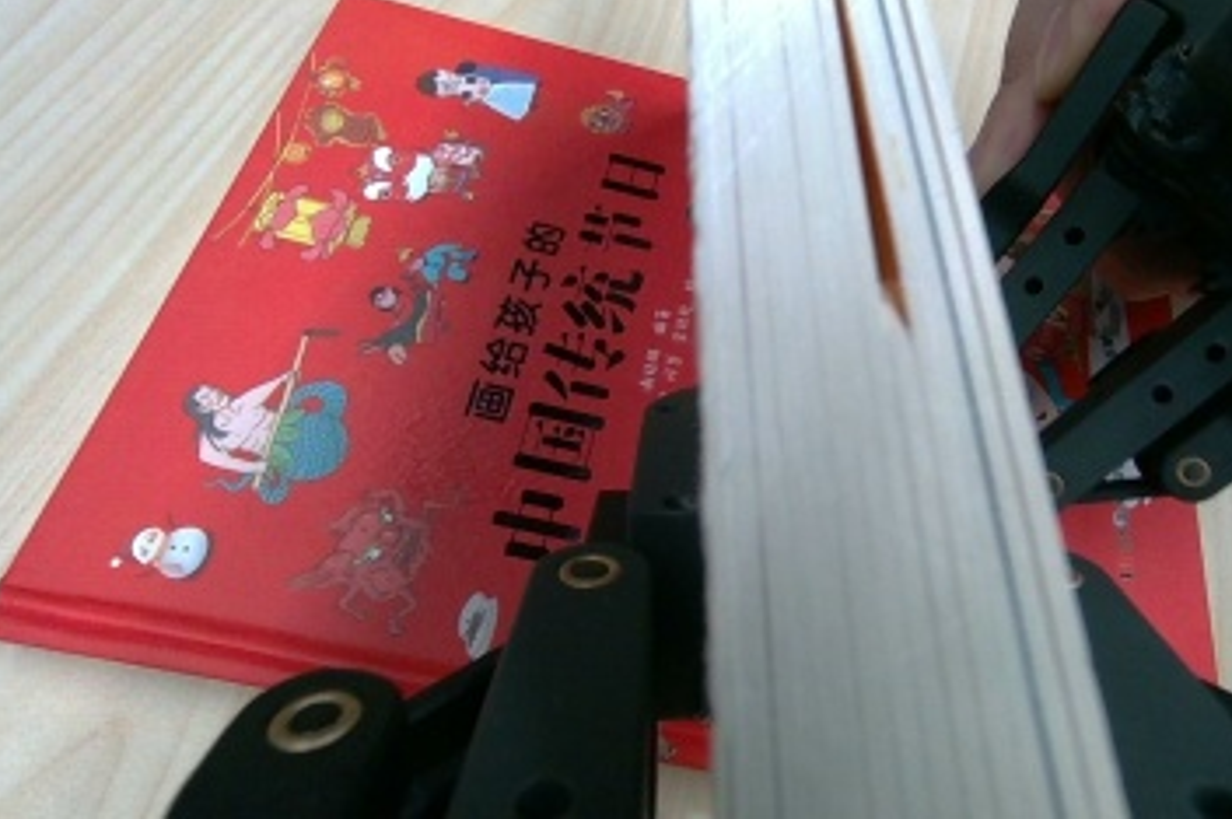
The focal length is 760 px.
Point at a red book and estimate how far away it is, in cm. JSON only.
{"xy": [365, 330], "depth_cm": 16.8}
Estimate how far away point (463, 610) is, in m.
0.15
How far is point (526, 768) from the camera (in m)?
0.06
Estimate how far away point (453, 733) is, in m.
0.07
